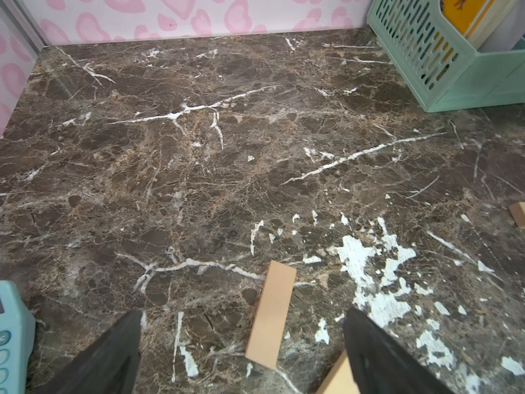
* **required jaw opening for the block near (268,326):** 3 centimetres
